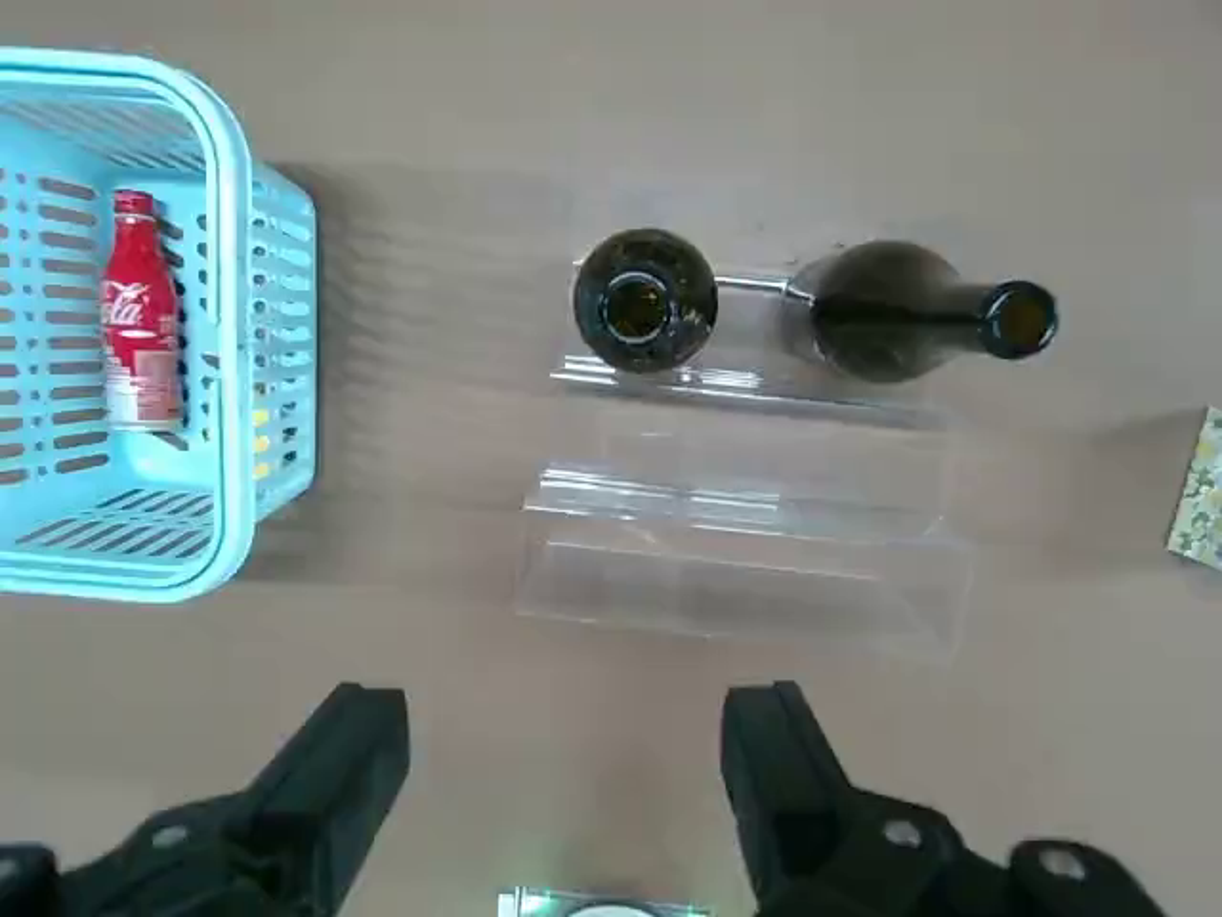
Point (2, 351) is 11.4 cm above the table.
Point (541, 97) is 0.0 cm above the table.
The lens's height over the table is 60.2 cm.
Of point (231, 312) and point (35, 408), point (35, 408) is lower.
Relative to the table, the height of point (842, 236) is 0.0 cm.
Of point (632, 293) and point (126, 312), point (126, 312) is lower.
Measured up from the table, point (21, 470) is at 10.8 cm.
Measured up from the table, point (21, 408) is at 10.4 cm.
